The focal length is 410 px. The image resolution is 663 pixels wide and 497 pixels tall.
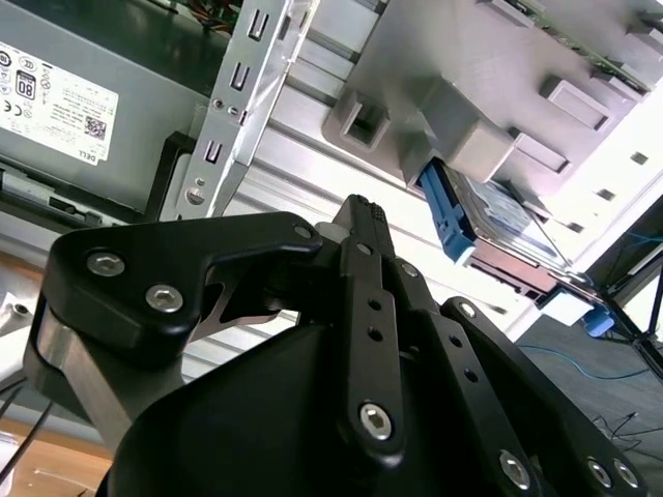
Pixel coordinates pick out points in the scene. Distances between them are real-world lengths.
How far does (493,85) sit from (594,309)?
18.7 centimetres

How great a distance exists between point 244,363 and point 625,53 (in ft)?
1.241

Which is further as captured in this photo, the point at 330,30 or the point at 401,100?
the point at 401,100

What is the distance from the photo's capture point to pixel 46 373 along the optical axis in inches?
3.27

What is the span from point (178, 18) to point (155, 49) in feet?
0.371

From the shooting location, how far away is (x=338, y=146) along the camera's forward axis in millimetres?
362

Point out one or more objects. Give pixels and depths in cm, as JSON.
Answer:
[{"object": "disk", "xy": [448, 217], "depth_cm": 25.9}]

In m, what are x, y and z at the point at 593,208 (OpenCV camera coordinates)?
(0.252, -0.036, 0.391)

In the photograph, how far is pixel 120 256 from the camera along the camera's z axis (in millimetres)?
78

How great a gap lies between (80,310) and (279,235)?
0.162ft

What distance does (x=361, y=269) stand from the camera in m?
0.109

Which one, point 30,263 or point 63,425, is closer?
point 30,263

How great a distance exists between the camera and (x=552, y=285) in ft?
0.816

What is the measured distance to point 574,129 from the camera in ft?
1.123

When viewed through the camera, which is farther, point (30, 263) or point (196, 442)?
point (30, 263)

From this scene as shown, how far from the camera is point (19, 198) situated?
0.704 feet

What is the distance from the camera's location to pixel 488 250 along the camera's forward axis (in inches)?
9.30

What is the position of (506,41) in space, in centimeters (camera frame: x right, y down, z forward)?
(13.4, -15.7, 31.1)
